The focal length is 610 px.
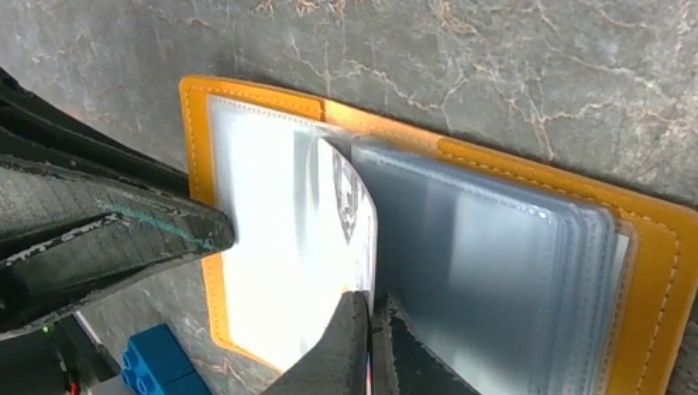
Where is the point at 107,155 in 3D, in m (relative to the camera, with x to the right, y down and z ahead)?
(-0.078, -0.013, 0.202)

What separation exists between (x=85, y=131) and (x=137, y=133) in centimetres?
6.9

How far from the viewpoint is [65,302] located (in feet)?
0.654

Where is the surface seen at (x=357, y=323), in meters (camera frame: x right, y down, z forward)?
(0.002, 0.025, 0.117)

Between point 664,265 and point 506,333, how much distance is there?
0.126ft

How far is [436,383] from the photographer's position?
0.286 ft

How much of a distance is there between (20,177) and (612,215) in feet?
0.528

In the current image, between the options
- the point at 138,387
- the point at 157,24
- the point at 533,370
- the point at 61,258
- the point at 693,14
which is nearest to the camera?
the point at 693,14

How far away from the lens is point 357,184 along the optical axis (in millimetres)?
148

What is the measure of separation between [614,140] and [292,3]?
9.7cm

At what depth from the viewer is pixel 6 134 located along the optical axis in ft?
0.593

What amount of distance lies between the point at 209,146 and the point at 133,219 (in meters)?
0.033

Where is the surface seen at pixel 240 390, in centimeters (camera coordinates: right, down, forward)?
(-4.7, 8.3, 26.1)

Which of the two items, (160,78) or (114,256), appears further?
(160,78)

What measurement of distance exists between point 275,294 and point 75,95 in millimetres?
189

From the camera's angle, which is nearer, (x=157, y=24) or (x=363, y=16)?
(x=363, y=16)

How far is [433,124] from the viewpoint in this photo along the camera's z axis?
140mm

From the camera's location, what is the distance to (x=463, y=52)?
0.129 meters

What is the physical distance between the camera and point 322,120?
0.546ft

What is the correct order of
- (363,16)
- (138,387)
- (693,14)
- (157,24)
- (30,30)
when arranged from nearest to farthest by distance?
(693,14) → (363,16) → (157,24) → (138,387) → (30,30)

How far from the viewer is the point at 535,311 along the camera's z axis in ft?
0.405

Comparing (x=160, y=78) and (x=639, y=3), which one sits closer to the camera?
(x=639, y=3)

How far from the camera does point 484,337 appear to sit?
135 millimetres
